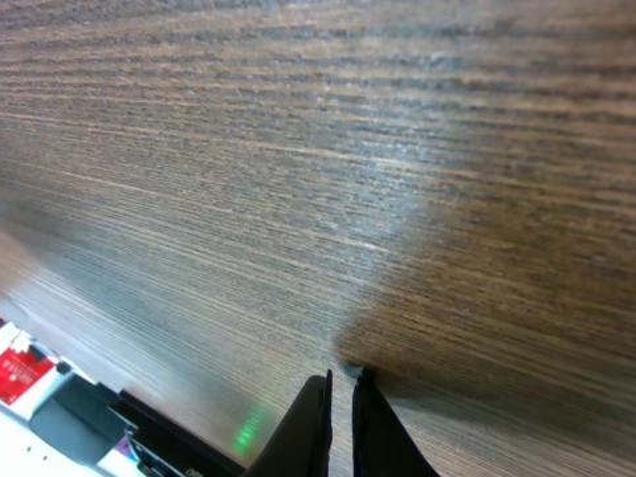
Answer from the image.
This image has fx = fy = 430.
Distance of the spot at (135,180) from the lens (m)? 0.087
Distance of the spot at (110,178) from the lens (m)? 0.093
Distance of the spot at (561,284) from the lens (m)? 0.046
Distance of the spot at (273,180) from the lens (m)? 0.063
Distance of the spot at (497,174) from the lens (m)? 0.042
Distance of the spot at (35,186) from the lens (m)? 0.126
